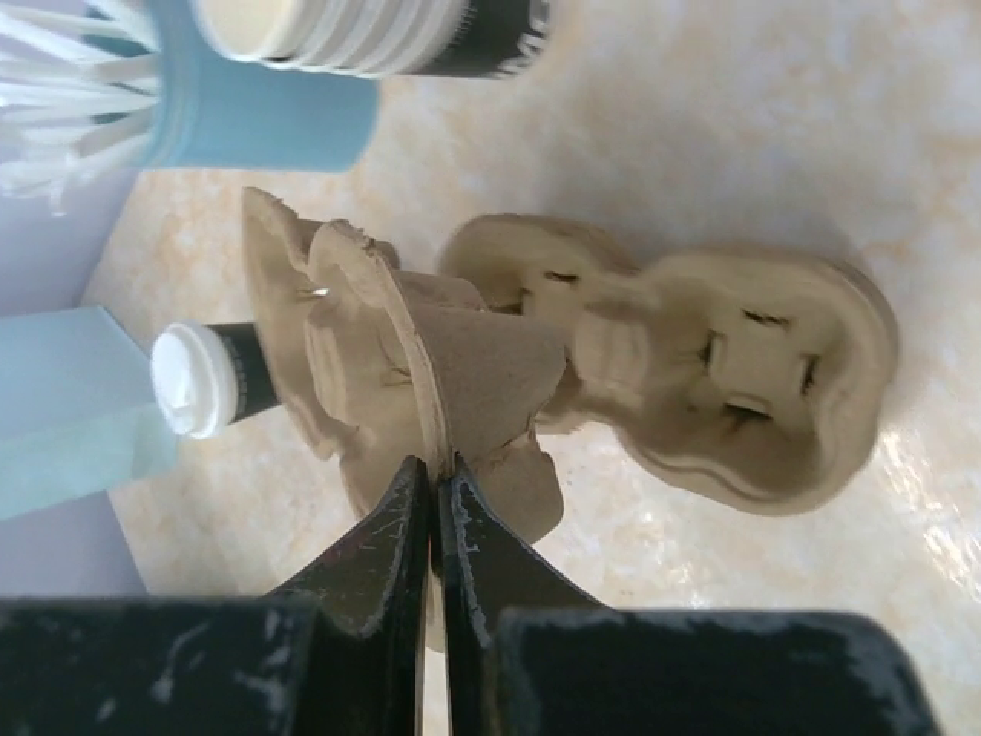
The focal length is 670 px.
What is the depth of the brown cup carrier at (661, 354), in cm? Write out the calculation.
True span ≈ 9.6 cm
Edges: (645, 467), (676, 253)
Span in the image = sqrt((676 - 645)^2 + (467 - 253)^2) = 216 px
Depth = focal length * true span / span in the image = 670 * 9.6 / 216 = 29.8 cm
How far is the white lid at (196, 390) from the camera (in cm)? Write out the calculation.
True span ≈ 8.4 cm
Edges: (183, 322), (205, 435)
Span in the image = sqrt((205 - 183)^2 + (435 - 322)^2) = 115 px
Depth = focal length * true span / span in the image = 670 * 8.4 / 115 = 48.9 cm
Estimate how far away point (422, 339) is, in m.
0.14
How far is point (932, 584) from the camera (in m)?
0.30
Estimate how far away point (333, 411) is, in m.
0.17
